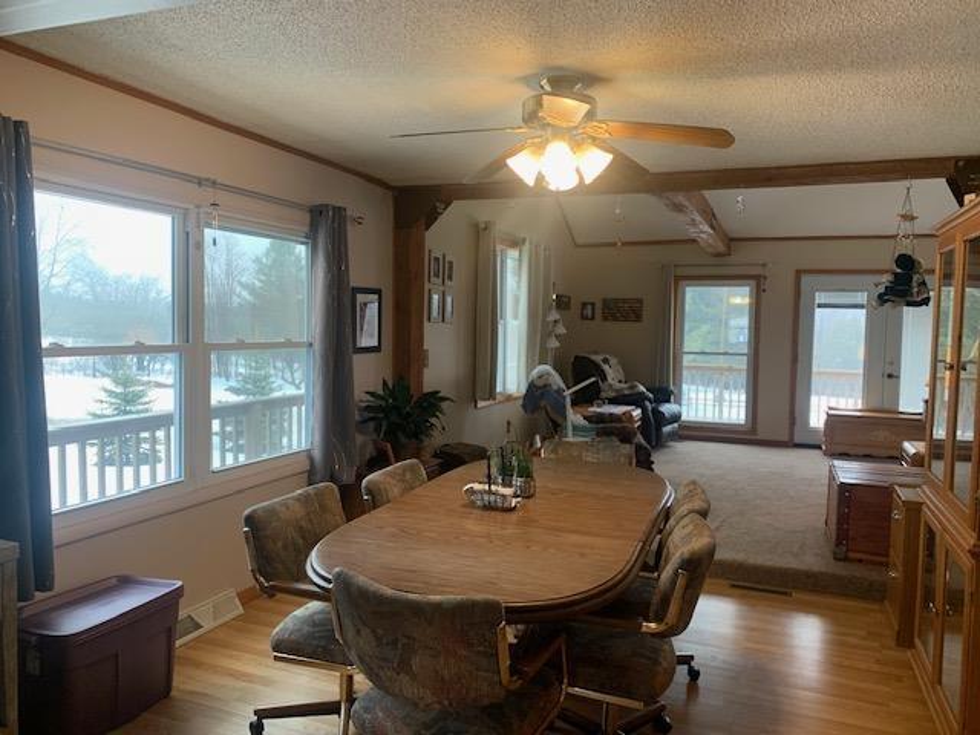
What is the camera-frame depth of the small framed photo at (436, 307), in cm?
535.9
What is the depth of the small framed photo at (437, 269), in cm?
536.7
